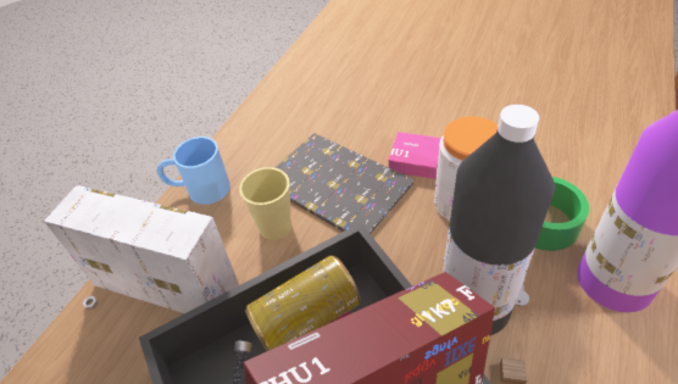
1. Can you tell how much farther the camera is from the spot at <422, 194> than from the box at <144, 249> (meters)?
approx. 0.220 m
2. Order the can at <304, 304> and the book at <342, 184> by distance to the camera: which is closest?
the can
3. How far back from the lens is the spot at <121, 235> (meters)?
approx. 0.573 m
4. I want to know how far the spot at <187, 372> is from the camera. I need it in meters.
approx. 0.612 m
